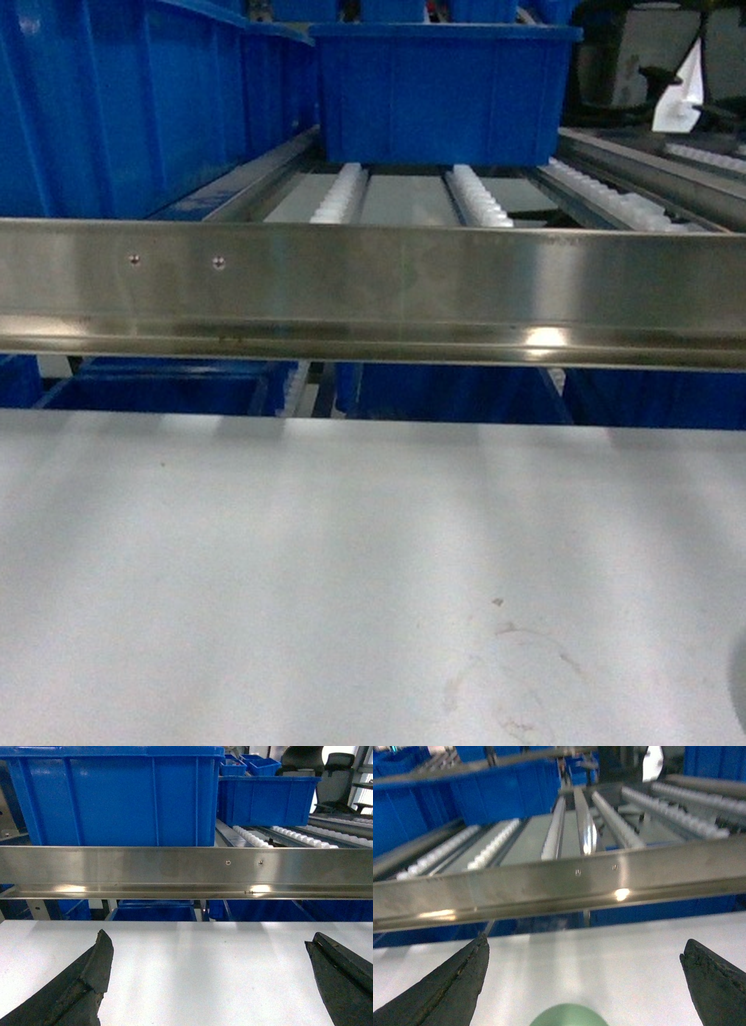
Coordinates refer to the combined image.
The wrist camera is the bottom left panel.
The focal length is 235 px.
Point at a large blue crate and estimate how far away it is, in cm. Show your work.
Position in the image: (117, 795)
Opposite edges: (17, 795), (217, 795)
Size in pixels = 217 − 17 = 200 px
Real size ≈ 32.7 cm
Distance = focal length × real size ÷ size in pixels = 235 × 32.7 ÷ 200 = 38.4 cm
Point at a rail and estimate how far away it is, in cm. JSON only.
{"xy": [186, 871], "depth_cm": 41.7}
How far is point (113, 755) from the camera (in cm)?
33.8
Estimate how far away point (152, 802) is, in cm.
37.7
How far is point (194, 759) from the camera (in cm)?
34.9
